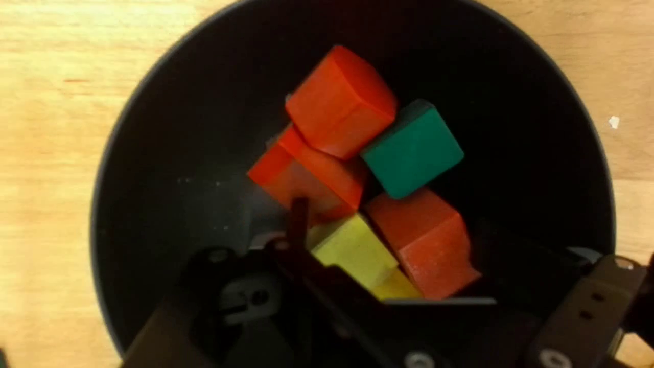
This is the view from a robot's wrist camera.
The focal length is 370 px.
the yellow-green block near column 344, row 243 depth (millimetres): 150
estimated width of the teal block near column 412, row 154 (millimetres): 33
